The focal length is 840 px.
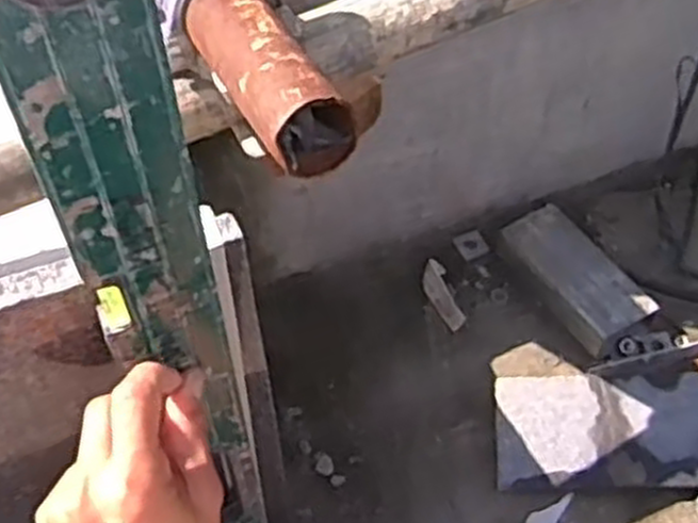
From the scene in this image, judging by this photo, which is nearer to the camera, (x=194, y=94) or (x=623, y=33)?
(x=194, y=94)

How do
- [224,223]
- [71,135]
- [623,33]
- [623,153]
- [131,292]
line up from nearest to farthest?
1. [71,135]
2. [131,292]
3. [224,223]
4. [623,33]
5. [623,153]

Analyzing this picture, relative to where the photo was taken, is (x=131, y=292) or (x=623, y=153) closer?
(x=131, y=292)

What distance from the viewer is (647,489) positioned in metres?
0.869

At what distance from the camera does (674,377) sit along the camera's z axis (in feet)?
3.012

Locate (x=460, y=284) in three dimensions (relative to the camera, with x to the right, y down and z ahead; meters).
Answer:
(0.146, 0.031, 1.088)

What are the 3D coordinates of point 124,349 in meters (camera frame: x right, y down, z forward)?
(-0.114, 0.046, 0.444)

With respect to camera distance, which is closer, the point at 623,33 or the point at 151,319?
the point at 151,319

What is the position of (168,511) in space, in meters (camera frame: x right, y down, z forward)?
(-0.087, 0.123, 0.414)

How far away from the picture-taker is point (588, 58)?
0.991 metres

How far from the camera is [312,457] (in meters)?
0.926

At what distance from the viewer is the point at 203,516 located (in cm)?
43.9

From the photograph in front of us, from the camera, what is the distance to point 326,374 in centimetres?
100.6

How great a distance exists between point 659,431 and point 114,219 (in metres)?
0.709

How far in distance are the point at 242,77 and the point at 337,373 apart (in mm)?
599

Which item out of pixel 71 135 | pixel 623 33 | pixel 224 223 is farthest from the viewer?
pixel 623 33

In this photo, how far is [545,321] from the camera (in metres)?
1.056

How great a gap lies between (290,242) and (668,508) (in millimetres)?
531

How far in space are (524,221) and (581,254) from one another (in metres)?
0.094

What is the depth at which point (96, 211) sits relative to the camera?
0.367 meters

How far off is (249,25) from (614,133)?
0.769 metres

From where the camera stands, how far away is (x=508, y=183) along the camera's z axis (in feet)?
3.679

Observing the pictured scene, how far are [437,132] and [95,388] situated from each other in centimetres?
58.3
